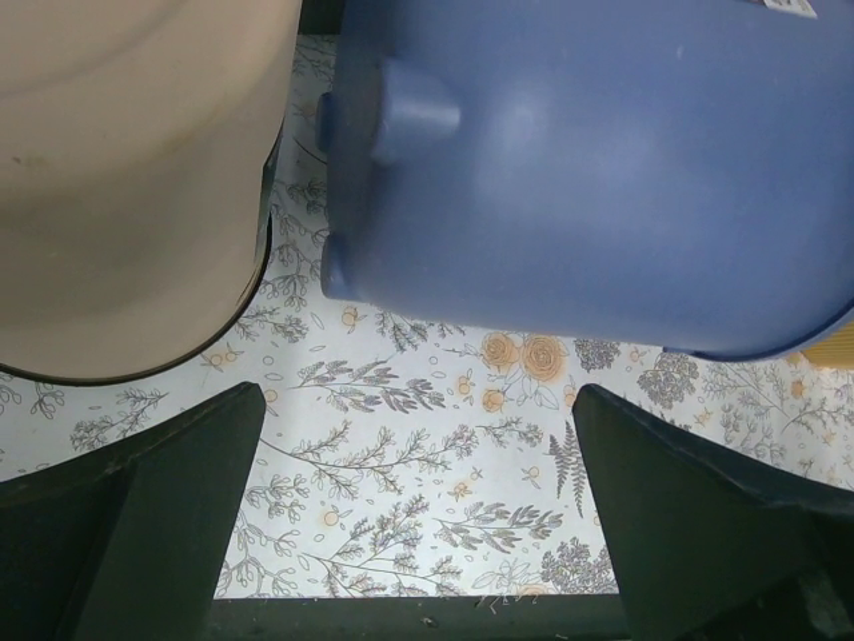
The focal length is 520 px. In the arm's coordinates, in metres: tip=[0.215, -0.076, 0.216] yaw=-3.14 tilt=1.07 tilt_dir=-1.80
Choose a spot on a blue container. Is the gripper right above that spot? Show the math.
Blue container: pixel (618, 170)
Spot straight below the gripper: (299, 400)
Offset right in the image ~ 0.094 m
Offset up in the image ~ 0.093 m
Image right, in the arm's axes = (cos(yaw), sin(yaw)) = (cos(-3.14), sin(-3.14)) = (-1.000, -0.002)
Image up, in the arm's axes = (-sin(yaw), cos(yaw)) = (0.002, -1.000)
Move = offset right * image right + offset up * image up = 0.094 * (-1.000, -0.002) + 0.093 * (0.002, -1.000) = (-0.094, -0.093) m
New position = tip + move = (0.215, -0.076) + (-0.094, -0.093) = (0.121, -0.169) m
Distance to move = sqrt((-0.094)**2 + (-0.093)**2) = 0.132 m
Lined up (within 0.02 m)? 0.132 >= 0.02, so no
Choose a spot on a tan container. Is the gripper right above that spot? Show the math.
Tan container: pixel (143, 106)
Spot straight below the gripper: (299, 400)
Offset right in the image ~ -0.070 m
Offset up in the image ~ 0.051 m
Image right, in the arm's axes = (cos(yaw), sin(yaw)) = (cos(-3.14), sin(-3.14)) = (-1.000, -0.002)
Image up, in the arm's axes = (-sin(yaw), cos(yaw)) = (0.002, -1.000)
Move = offset right * image right + offset up * image up = -0.070 * (-1.000, -0.002) + 0.051 * (0.002, -1.000) = (0.070, -0.051) m
New position = tip + move = (0.215, -0.076) + (0.070, -0.051) = (0.285, -0.127) m
Distance to move = sqrt(0.070**2 + (-0.051)**2) = 0.087 m
Lined up (within 0.02 m)? 0.087 >= 0.02, so no
